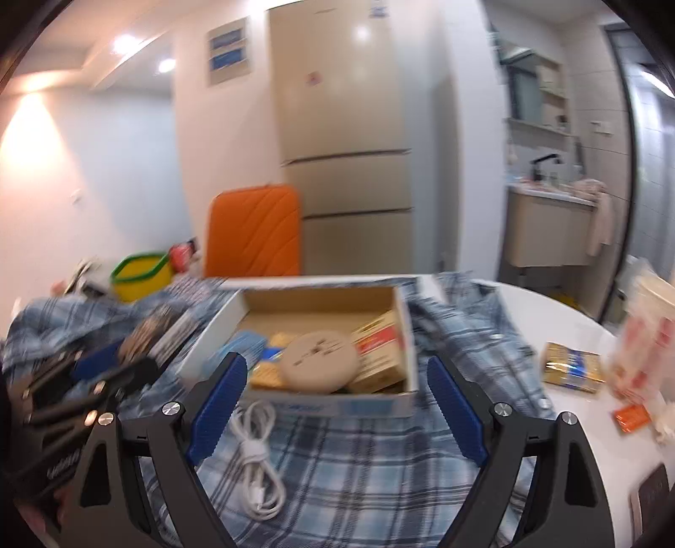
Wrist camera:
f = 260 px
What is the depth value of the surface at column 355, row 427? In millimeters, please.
212mm.

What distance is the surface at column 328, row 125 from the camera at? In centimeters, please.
89.2cm.

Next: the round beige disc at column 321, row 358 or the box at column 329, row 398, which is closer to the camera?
The box.

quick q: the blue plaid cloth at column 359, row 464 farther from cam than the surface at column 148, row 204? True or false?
False.

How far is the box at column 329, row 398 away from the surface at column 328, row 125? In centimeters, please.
100.1cm.

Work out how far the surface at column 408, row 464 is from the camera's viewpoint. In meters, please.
0.170m.

